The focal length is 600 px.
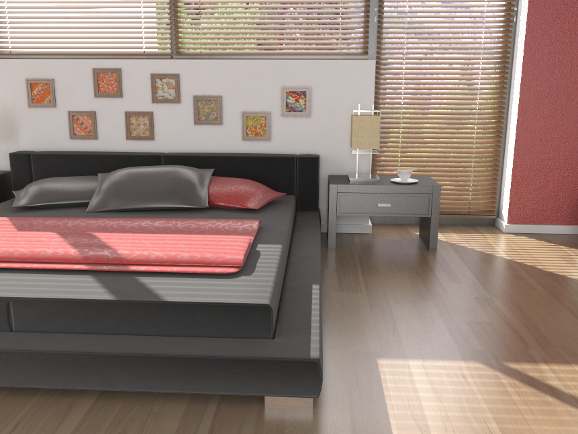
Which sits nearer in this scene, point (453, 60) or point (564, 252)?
point (564, 252)

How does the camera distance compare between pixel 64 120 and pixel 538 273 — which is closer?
pixel 538 273

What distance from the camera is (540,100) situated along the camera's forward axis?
4140 millimetres

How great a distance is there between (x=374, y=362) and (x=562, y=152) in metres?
2.69

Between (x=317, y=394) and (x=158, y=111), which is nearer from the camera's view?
(x=317, y=394)

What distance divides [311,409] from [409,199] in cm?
211

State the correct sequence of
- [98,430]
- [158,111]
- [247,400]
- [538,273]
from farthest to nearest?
[158,111], [538,273], [247,400], [98,430]

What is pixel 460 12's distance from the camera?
4.20 meters

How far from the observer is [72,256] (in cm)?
240

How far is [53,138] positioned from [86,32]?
0.82 meters

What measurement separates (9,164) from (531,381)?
3.76 metres

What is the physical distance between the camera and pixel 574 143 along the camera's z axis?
4190 mm

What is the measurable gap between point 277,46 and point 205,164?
1.04 metres

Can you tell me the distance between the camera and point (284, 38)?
14.1 feet

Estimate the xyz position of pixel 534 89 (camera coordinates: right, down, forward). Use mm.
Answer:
(1680, -872, 4125)

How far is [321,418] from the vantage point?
74.5 inches

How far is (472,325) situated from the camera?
8.69 ft

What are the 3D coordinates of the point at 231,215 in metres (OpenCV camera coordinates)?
(-0.33, -0.01, 3.40)

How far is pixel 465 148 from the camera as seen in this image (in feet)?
14.4

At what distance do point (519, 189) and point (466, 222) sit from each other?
469 millimetres

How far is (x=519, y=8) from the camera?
13.7 ft

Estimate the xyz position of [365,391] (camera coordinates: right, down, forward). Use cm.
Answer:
(27, 61, 206)

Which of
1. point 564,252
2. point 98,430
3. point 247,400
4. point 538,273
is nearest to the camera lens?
point 98,430
